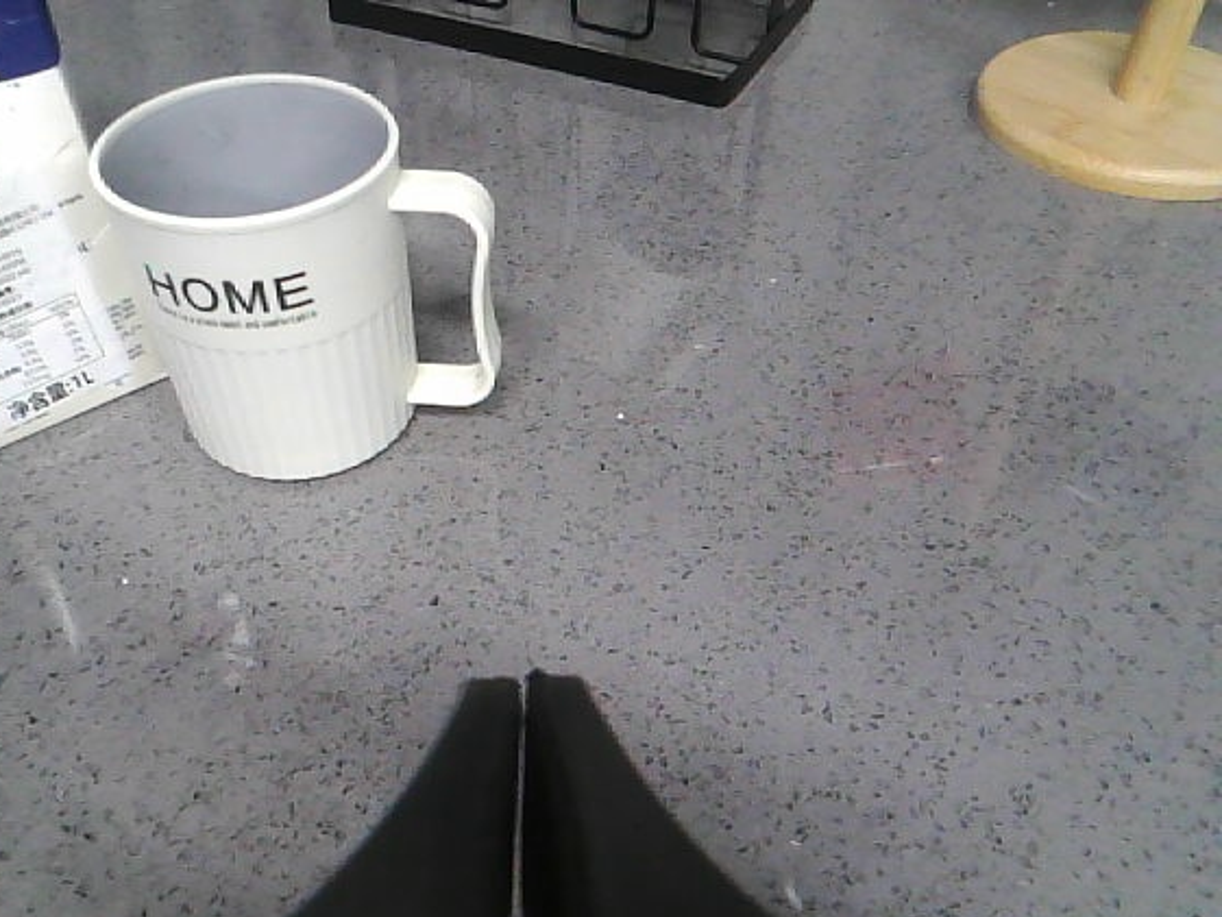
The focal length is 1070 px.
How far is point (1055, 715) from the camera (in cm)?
27.8
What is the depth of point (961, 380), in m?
0.366
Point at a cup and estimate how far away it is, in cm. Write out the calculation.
Pixel: (255, 190)
Edges: (249, 74), (385, 445)
Apparent size = √((385 - 249)² + (445 - 74)²) = 395 px
True size ≈ 11.9 cm
Depth = focal length × true size / apparent size = 1070 × 11.9 / 395 = 32.2 cm
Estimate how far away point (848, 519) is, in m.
0.324
